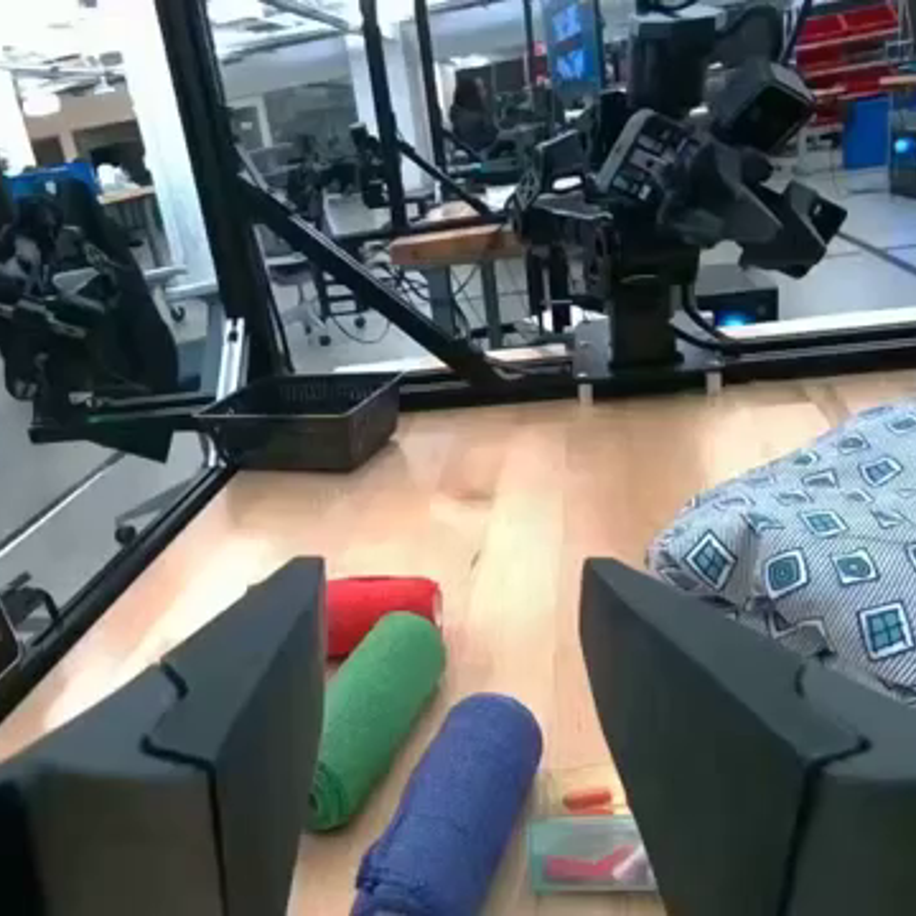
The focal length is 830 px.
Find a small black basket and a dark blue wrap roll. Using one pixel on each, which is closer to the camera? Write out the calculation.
Small black basket: at (301, 421), depth ≈ 66.2 cm
Dark blue wrap roll: at (431, 861), depth ≈ 26.0 cm
Compare the depths: 26.0 < 66.2
Closer to the camera: dark blue wrap roll
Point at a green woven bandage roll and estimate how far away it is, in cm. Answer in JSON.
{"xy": [380, 688], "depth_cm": 34.5}
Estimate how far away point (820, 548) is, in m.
0.34
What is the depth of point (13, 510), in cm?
327.8
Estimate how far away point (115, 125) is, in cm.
502.9
